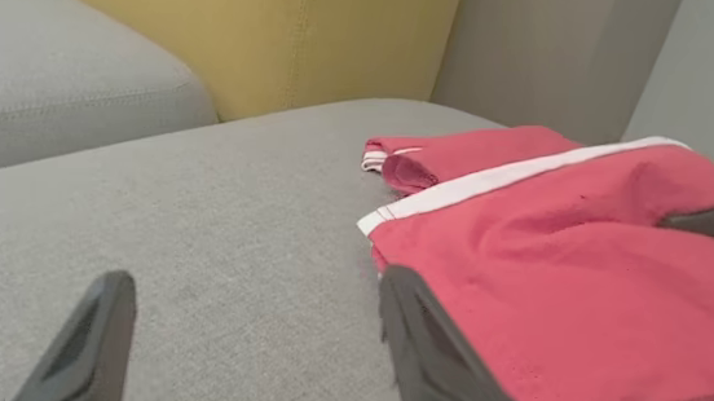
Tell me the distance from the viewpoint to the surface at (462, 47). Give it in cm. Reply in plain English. In this image, the depth of the surface at (462, 47) is roughly 90.9 cm.
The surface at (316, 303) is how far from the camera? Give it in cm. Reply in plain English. The surface at (316, 303) appears at a camera distance of 30.3 cm.
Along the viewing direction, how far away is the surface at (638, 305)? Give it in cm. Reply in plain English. The range from the camera to the surface at (638, 305) is 25.9 cm.
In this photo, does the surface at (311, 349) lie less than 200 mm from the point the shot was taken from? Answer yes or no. no
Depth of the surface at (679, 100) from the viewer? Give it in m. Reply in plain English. Looking through the camera, the surface at (679, 100) is about 0.981 m away.
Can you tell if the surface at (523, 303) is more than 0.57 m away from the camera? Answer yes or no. no
